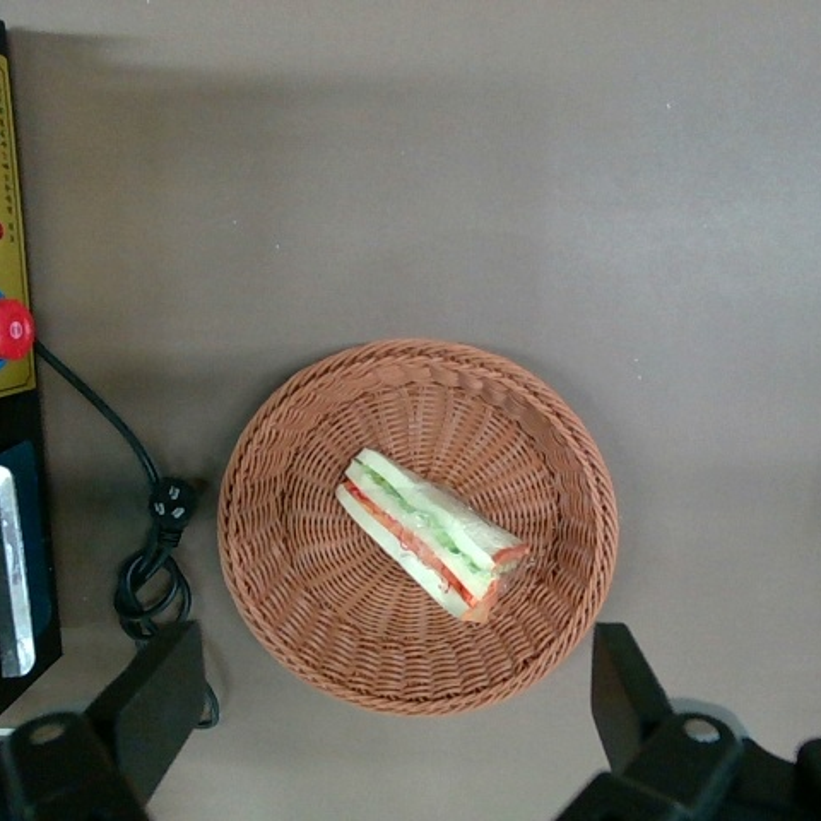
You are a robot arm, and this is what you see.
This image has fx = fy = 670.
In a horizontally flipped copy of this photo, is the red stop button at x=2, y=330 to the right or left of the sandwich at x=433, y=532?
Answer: right
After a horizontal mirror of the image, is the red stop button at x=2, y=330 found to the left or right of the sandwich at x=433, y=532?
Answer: right
